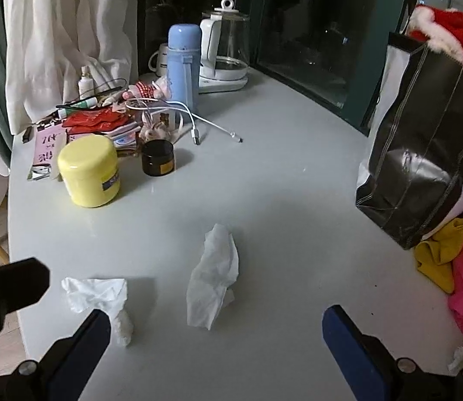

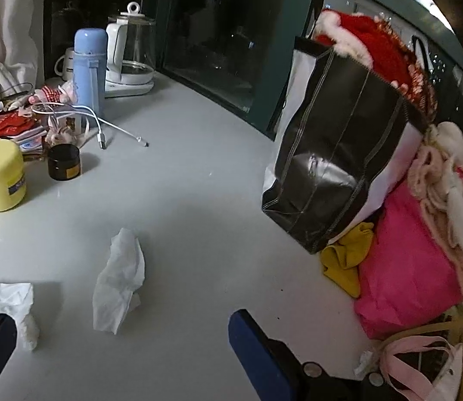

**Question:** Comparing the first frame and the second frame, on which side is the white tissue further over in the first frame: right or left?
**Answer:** right

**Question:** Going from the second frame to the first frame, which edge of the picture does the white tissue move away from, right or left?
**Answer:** left

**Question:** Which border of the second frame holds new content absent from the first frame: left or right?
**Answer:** right

